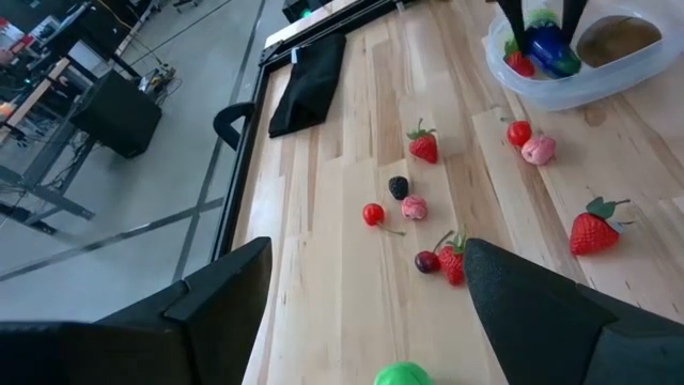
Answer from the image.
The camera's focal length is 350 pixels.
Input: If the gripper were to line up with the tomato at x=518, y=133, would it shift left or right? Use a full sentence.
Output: The tomato at x=518, y=133 is positioned to the gripper's right.
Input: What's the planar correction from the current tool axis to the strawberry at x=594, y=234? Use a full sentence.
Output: The sideways and vertical offset from the gripper's axis to the strawberry at x=594, y=234 is 182 millimetres right and 63 millimetres down.
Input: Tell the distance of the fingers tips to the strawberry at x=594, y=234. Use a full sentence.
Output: The separation between the fingertips and the strawberry at x=594, y=234 measures 240 millimetres.
